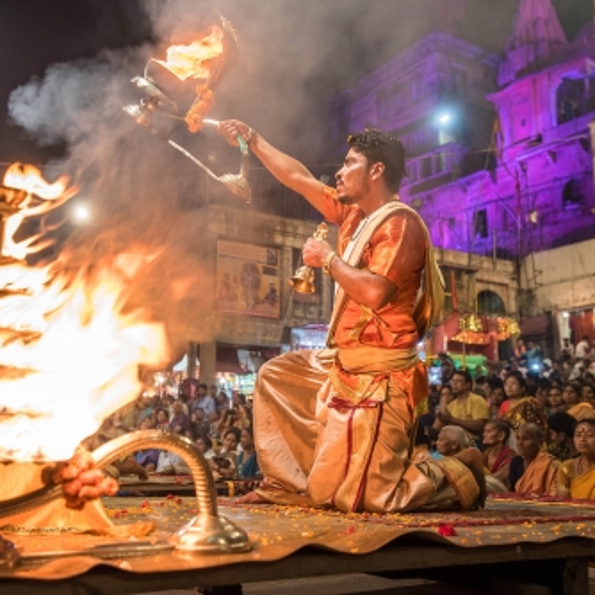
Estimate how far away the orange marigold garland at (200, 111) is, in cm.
454.7
